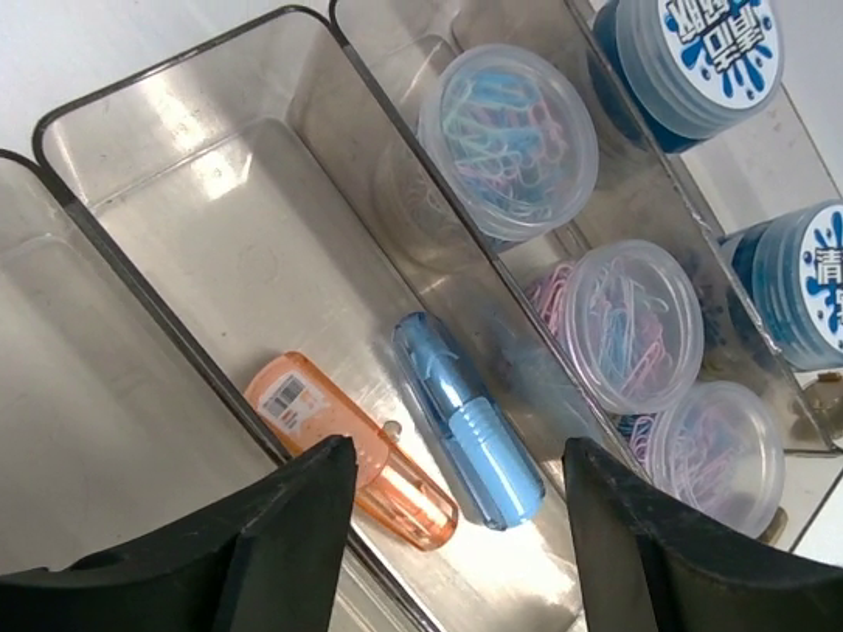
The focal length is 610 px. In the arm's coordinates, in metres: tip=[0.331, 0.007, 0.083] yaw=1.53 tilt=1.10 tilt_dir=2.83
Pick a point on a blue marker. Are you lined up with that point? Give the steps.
Blue marker: at (496, 466)
Spot straight below the gripper: (384, 452)
Error right in the picture: about 0.040 m
Error up in the picture: about -0.004 m
Picture right, in the arm's axes = (cos(yaw), sin(yaw)) = (cos(1.53), sin(1.53)) = (0.041, 0.999)
Picture up, in the arm's axes = (-sin(yaw), cos(yaw)) = (-0.999, 0.041)
Move = error right * picture right + error up * picture up = 0.040 * (0.041, 0.999) + (-0.004) * (-0.999, 0.041) = (0.006, 0.040) m
Target = tip + move = (0.331, 0.007) + (0.006, 0.040) = (0.337, 0.047) m
Length of the move = sqrt(0.006^2 + 0.040^2) = 0.040 m
Lined up (within 0.02 m)? 0.040 >= 0.02, so no
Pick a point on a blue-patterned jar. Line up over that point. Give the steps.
Blue-patterned jar: at (815, 270)
Spot straight below the gripper: (384, 452)
Error right in the picture: about 0.141 m
Error up in the picture: about 0.065 m
Picture right, in the arm's axes = (cos(yaw), sin(yaw)) = (cos(1.53), sin(1.53)) = (0.041, 0.999)
Picture up, in the arm's axes = (-sin(yaw), cos(yaw)) = (-0.999, 0.041)
Move = error right * picture right + error up * picture up = 0.141 * (0.041, 0.999) + 0.065 * (-0.999, 0.041) = (-0.059, 0.144) m
Target = tip + move = (0.331, 0.007) + (-0.059, 0.144) = (0.272, 0.151) m
Length of the move = sqrt((-0.059)^2 + 0.144^2) = 0.156 m
Lined up before the move (within 0.02 m)? 0.156 >= 0.02, so no
